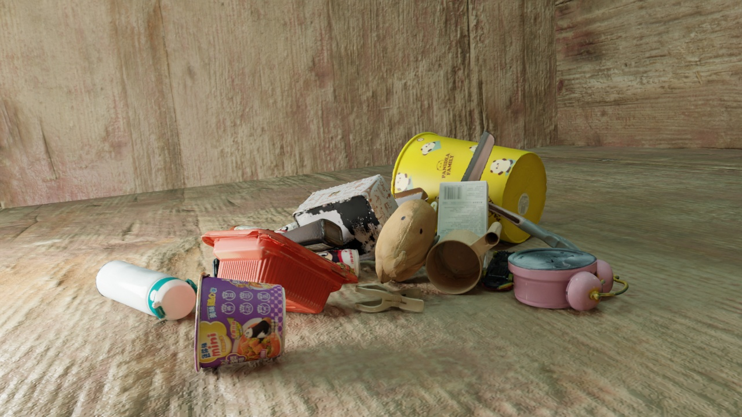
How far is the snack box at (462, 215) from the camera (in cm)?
92.3
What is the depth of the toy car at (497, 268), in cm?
83.2
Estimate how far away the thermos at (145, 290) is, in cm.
84.2
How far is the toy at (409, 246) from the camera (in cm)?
79.7
